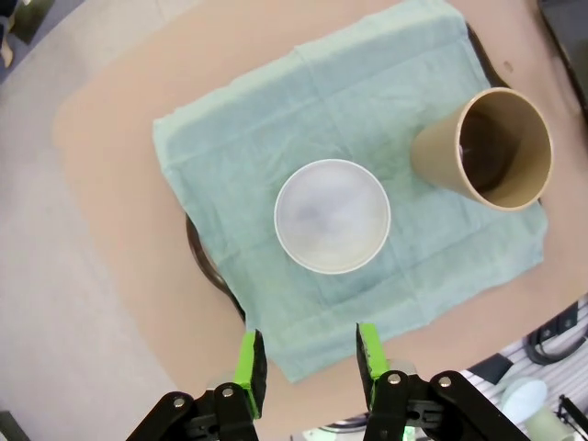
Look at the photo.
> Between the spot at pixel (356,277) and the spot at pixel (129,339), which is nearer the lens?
the spot at pixel (356,277)
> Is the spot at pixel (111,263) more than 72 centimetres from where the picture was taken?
no
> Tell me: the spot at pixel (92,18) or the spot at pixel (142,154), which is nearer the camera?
the spot at pixel (142,154)
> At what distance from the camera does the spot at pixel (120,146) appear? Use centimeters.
36.4 centimetres
